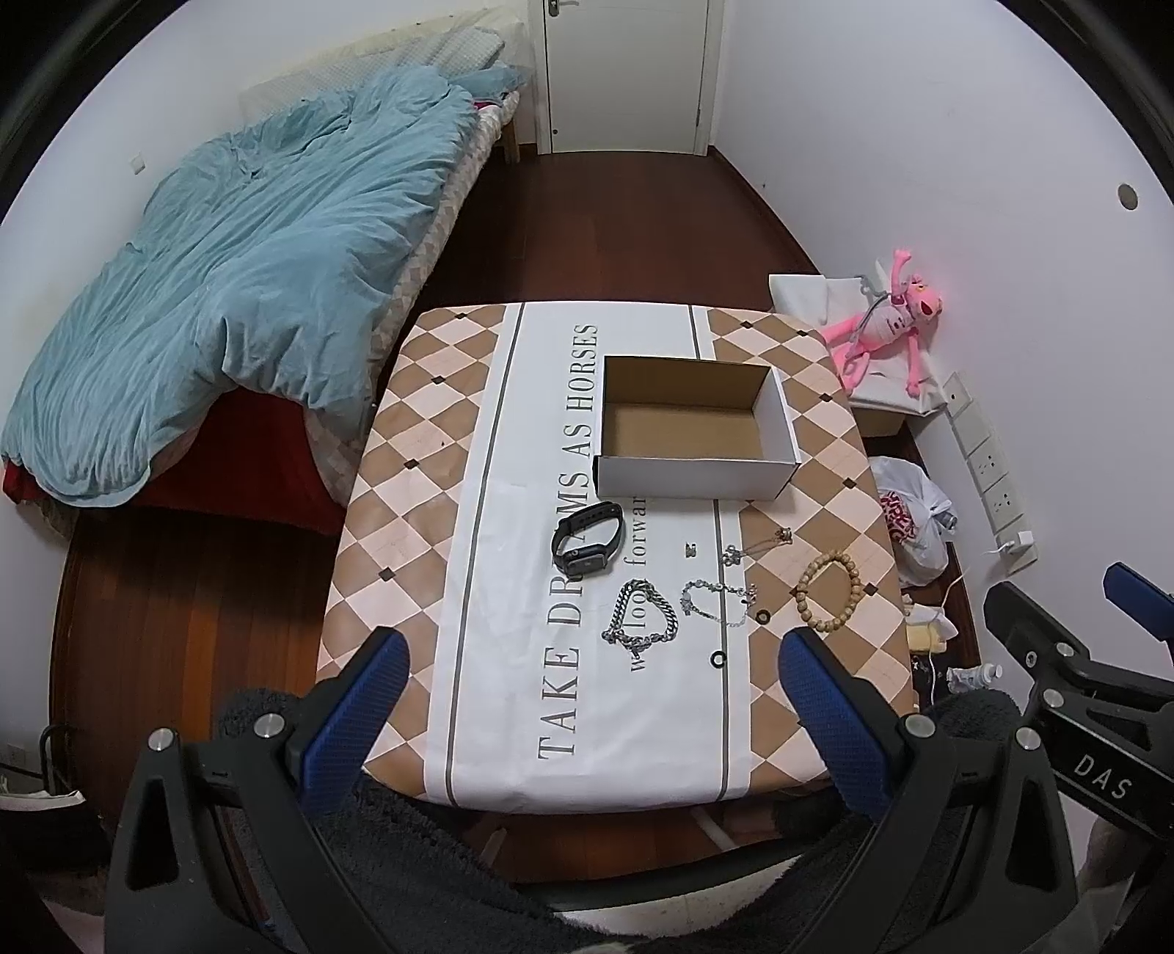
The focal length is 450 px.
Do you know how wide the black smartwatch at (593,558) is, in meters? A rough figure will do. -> 0.07
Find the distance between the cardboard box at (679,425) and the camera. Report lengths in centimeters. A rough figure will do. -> 47
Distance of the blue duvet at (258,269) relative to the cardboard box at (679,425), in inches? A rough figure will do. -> 22
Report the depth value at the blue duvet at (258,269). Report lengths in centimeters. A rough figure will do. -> 40
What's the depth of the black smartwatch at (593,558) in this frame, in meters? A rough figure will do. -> 0.37
